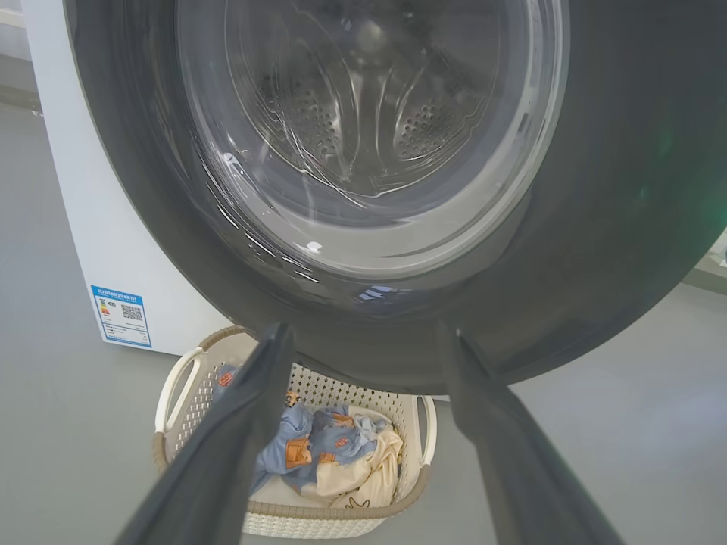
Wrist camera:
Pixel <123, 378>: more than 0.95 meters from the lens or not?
no
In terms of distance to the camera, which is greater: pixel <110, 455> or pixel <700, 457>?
pixel <700, 457>
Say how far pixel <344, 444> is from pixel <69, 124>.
approx. 0.465 meters
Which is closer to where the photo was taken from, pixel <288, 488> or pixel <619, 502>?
pixel <288, 488>
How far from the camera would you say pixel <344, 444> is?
approx. 0.483 meters
